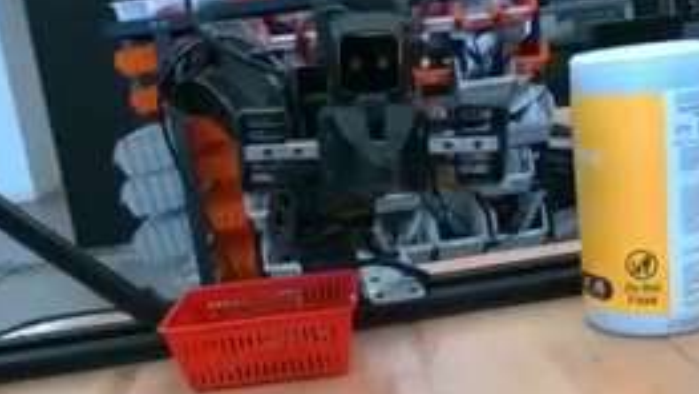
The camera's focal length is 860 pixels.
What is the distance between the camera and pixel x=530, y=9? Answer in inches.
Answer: 80.1 inches.
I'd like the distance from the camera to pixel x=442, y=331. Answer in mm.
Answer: 722 millimetres.
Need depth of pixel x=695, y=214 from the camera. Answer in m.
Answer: 0.622 metres.
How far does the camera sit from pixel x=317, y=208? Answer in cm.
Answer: 72.9 centimetres.
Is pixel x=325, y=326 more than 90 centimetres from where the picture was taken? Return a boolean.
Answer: False
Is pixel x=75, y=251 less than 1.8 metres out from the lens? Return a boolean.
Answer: True
